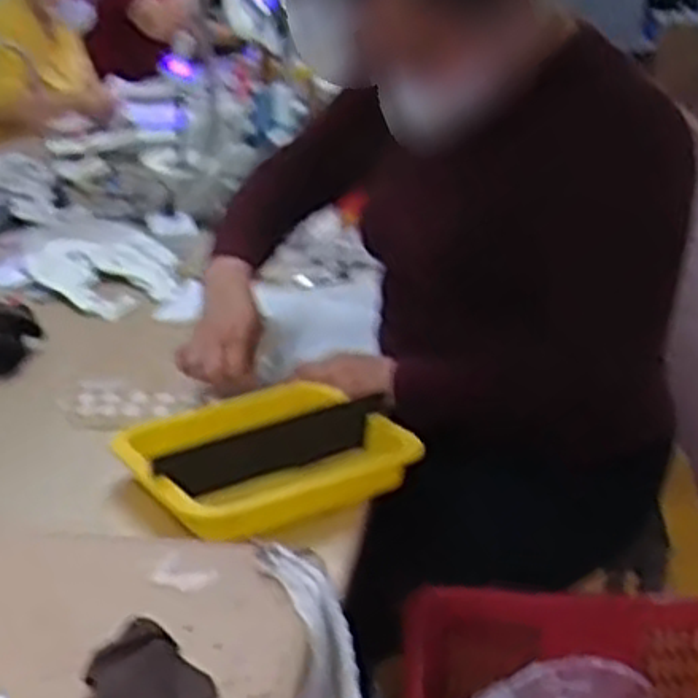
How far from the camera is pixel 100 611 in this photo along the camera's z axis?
0.699m

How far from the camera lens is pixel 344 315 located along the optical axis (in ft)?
4.375

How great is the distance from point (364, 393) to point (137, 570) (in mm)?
374

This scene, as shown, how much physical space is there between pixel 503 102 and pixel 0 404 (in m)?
0.617

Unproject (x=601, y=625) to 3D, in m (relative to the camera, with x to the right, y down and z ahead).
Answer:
(0.273, 0.299, 1.080)

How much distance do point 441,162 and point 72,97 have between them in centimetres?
149.1

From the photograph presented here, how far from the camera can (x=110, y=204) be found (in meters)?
1.747

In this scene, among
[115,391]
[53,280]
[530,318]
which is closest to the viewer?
[115,391]

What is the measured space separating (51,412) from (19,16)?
155.6 centimetres

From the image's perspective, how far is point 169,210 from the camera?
1627mm

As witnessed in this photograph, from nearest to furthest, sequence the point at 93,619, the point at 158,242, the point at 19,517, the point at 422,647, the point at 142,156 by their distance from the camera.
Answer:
the point at 93,619 → the point at 19,517 → the point at 422,647 → the point at 158,242 → the point at 142,156

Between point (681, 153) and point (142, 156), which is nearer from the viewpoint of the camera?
point (681, 153)

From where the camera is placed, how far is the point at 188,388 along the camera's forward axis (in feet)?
3.632

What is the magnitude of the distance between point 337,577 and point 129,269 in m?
0.723

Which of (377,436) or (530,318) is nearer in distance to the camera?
(377,436)

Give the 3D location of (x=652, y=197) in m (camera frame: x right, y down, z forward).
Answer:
(0.313, -0.155, 1.043)

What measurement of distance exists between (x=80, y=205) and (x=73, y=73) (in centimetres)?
87.5

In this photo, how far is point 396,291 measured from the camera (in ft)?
4.082

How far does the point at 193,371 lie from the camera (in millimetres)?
1065

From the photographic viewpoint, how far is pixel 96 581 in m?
0.735

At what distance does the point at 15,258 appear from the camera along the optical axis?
1.435 meters

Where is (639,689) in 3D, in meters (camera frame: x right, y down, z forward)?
(0.284, 0.332, 0.975)
